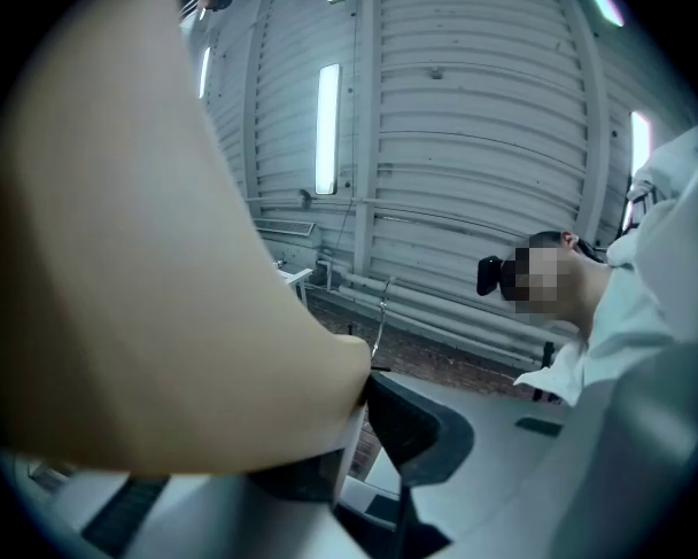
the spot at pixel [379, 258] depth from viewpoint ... 74.2 in
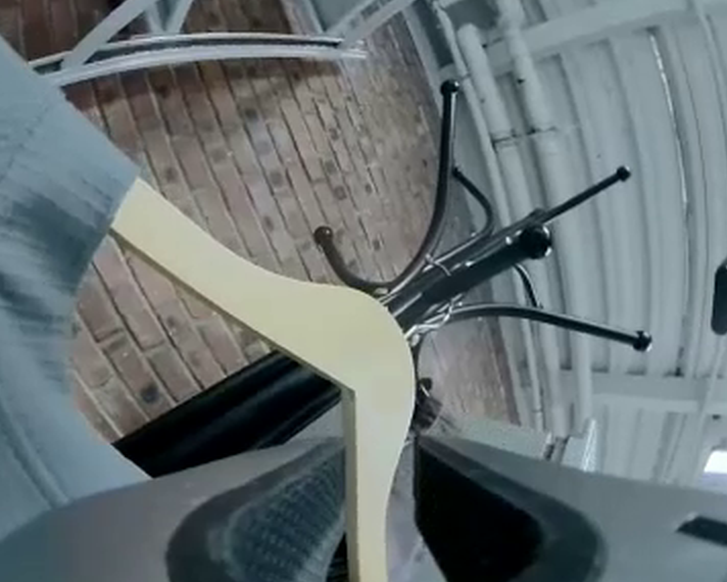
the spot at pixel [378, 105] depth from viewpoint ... 38.6 in
